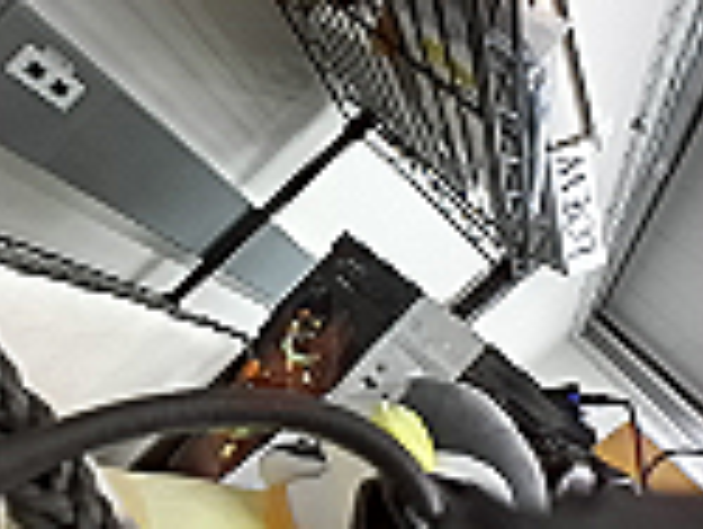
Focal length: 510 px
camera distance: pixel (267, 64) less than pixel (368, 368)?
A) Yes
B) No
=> B
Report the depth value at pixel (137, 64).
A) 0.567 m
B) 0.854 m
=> A
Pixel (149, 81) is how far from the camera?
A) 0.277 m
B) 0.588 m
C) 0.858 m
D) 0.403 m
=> B
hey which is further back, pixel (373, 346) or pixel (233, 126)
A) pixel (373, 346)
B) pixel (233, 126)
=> B
